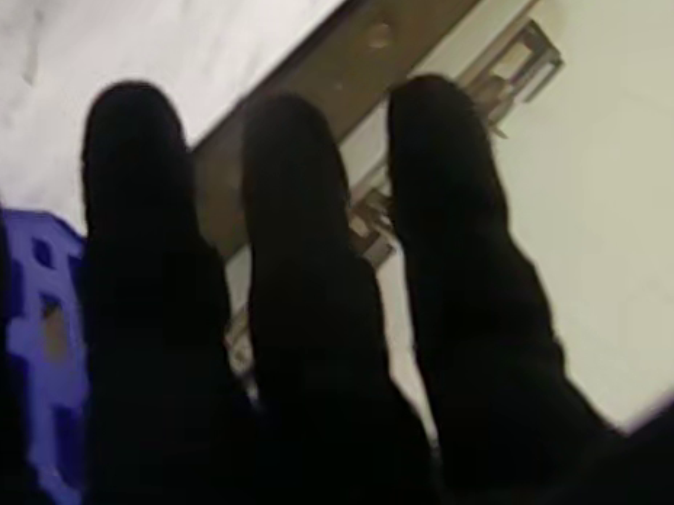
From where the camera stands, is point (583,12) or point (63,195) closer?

point (63,195)

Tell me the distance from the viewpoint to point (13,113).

about 0.281 m

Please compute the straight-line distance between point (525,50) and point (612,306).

about 0.193 m

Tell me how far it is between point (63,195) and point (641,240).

about 0.395 m

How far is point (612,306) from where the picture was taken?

about 0.553 m

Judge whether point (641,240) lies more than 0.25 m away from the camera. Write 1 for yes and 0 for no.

1

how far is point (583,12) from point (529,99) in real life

about 0.081 m

